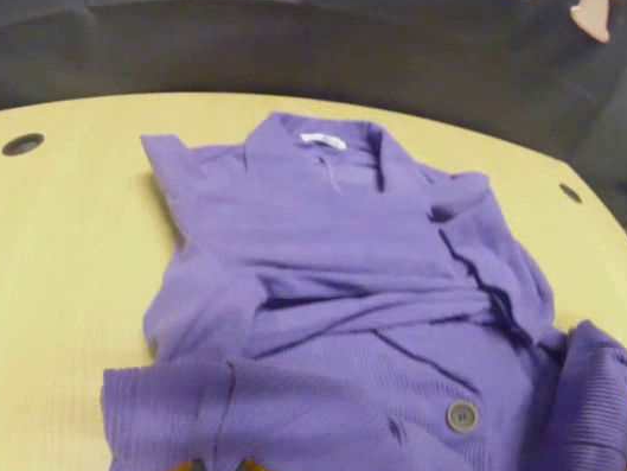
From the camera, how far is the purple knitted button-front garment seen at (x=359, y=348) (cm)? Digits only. 23
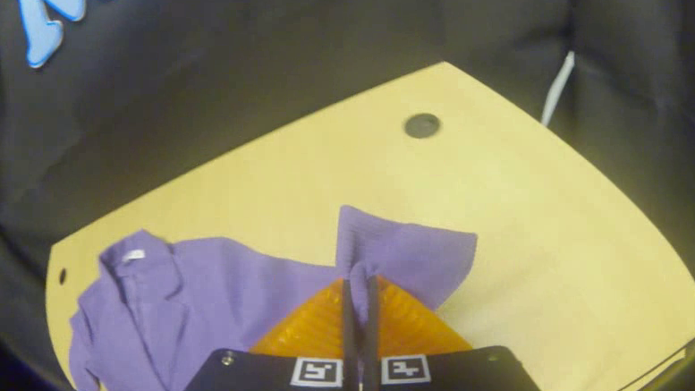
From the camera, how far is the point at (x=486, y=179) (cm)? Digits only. 29
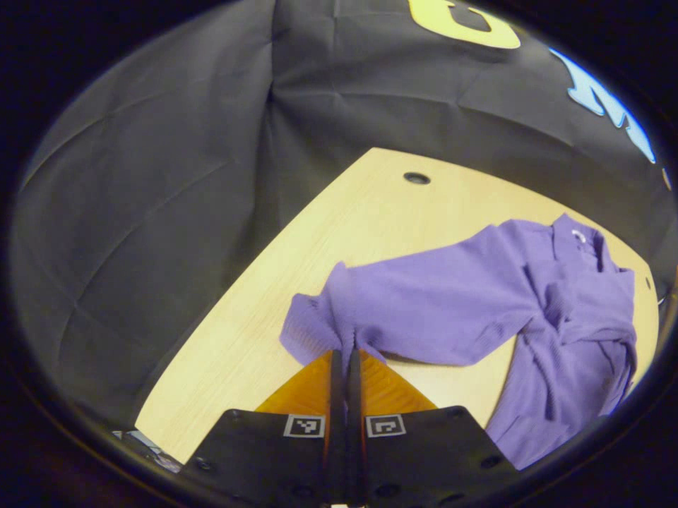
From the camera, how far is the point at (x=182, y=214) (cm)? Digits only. 56
